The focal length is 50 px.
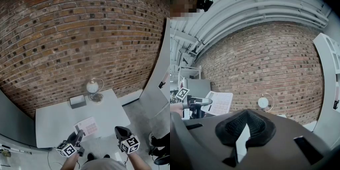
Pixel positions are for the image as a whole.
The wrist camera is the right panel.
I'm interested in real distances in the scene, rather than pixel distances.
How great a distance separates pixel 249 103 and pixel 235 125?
30.64 inches

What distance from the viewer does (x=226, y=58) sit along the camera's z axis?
82.1cm

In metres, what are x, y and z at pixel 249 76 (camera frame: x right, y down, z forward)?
(-0.083, -0.131, 0.766)

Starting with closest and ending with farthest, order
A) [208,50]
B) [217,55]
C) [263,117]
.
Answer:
[263,117]
[217,55]
[208,50]

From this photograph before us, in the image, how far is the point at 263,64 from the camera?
0.719m

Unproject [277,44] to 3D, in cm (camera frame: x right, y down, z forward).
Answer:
(38.6, -63.6, 65.5)

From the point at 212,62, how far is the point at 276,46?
54.77 inches

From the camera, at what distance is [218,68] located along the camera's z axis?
0.871 metres

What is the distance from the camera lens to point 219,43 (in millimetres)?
842

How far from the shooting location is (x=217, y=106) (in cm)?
17.4

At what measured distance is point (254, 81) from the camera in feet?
2.487

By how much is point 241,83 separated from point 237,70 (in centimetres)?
22.0

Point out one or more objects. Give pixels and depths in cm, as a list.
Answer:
- calculator [219, 103]: 18.4 cm

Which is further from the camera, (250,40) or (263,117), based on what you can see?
(250,40)

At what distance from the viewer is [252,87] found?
770 mm

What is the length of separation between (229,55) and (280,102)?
1.196m

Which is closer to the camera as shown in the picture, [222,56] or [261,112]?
[261,112]

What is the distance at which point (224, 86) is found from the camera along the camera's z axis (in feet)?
2.831
